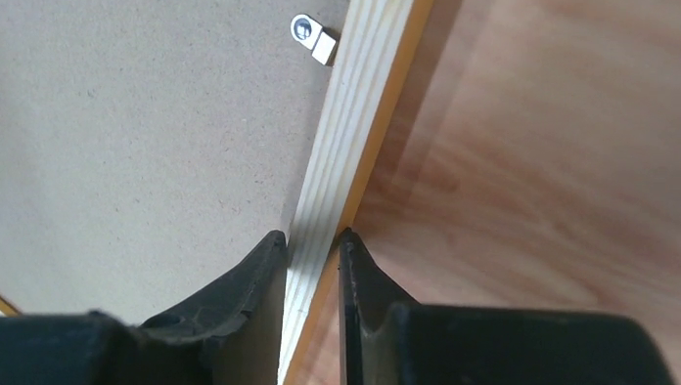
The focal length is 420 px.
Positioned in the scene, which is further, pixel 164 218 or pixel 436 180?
pixel 164 218

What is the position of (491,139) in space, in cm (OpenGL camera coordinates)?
(4.1, 1.5, -11.6)

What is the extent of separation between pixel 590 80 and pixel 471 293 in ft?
0.245

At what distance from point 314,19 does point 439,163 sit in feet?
0.184

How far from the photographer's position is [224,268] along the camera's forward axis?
0.196 meters

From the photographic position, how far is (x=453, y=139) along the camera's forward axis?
12.1cm

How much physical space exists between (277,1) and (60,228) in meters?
0.228

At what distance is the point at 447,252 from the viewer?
0.139 meters

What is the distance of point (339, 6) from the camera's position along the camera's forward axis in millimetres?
117

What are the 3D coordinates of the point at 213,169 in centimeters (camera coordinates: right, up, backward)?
(-5.2, 0.9, -17.0)

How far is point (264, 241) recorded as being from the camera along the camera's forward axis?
0.418 ft

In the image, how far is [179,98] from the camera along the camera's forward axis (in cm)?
16.1

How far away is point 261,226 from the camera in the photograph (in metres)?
0.172

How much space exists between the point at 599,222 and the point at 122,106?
0.183m

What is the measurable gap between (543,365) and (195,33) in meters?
0.146

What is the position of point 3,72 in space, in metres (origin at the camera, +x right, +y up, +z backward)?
(-0.180, 0.064, -0.214)

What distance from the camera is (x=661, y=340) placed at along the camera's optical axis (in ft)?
0.391

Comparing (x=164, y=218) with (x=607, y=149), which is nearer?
(x=607, y=149)

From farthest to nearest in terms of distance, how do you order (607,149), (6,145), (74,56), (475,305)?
1. (6,145)
2. (74,56)
3. (475,305)
4. (607,149)

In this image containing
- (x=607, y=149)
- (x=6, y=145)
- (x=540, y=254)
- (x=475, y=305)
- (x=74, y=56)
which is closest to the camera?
(x=607, y=149)

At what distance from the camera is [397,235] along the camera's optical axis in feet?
0.474

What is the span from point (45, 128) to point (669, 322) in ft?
0.910

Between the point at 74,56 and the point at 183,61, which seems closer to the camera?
the point at 183,61
